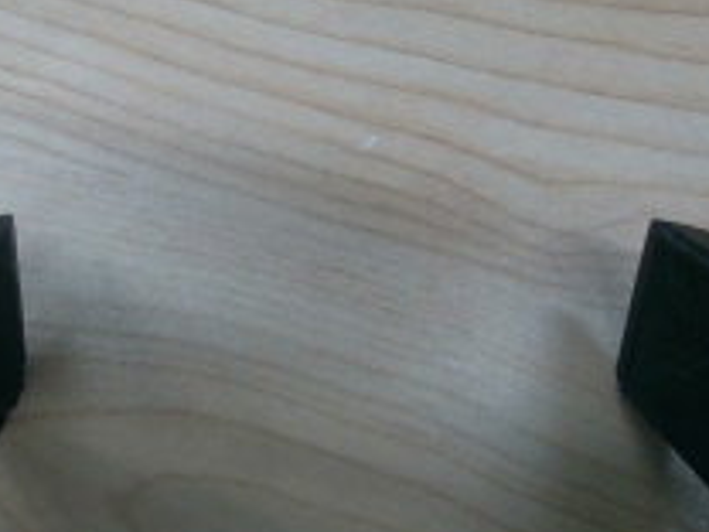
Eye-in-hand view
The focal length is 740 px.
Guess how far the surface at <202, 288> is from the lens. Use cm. 10.6 cm
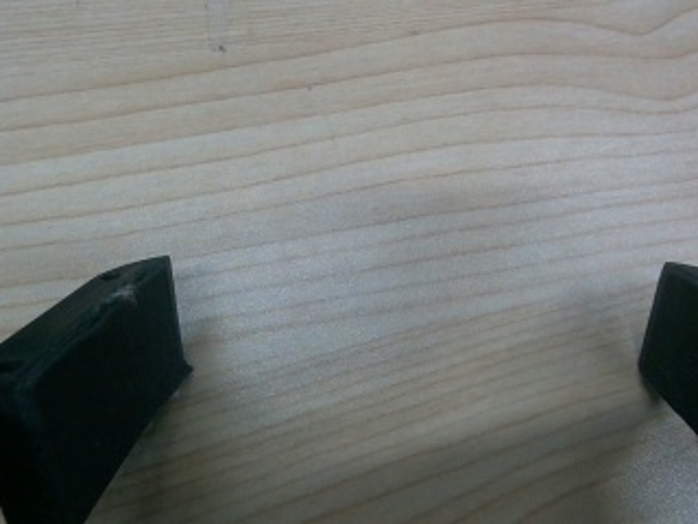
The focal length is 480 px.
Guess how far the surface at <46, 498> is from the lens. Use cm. 5.9 cm
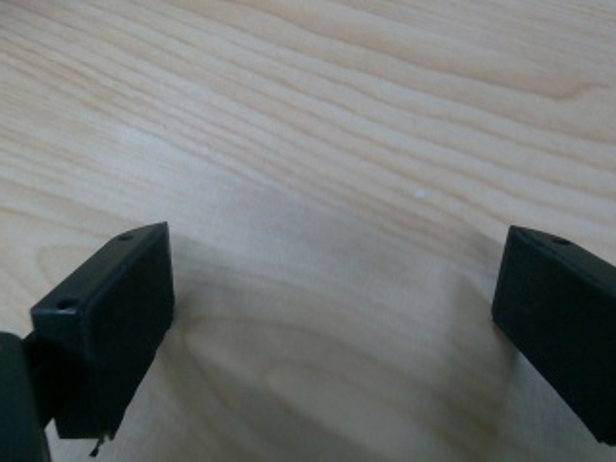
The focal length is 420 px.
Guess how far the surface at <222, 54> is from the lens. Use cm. 14.4 cm
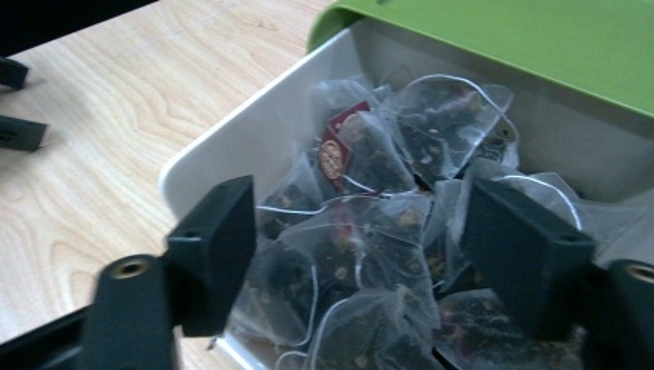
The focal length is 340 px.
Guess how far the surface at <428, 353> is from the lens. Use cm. 9.3 cm
